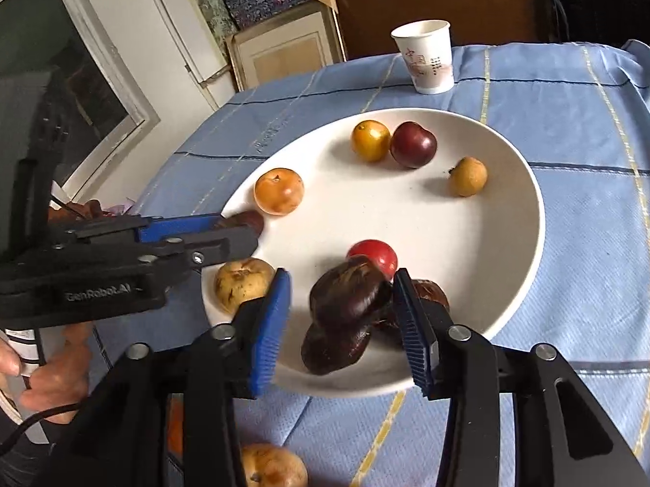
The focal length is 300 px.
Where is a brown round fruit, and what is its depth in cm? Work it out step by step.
Pixel: (279, 190)
Opposite edges: (255, 185), (302, 197)
Apparent span = sqrt((302 - 255)^2 + (197 - 185)^2) = 49 px
Real span: about 4.4 cm
Depth = focal length * real span / apparent span = 300 * 4.4 / 49 = 26.9 cm
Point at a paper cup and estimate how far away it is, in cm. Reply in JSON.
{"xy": [423, 41], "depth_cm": 30.0}
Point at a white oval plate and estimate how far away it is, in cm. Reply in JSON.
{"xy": [479, 245], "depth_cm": 18.3}
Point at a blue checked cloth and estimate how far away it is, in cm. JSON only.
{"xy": [566, 107], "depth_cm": 24.8}
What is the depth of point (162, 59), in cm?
113.3
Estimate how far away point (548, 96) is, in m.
0.271
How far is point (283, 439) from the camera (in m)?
0.139
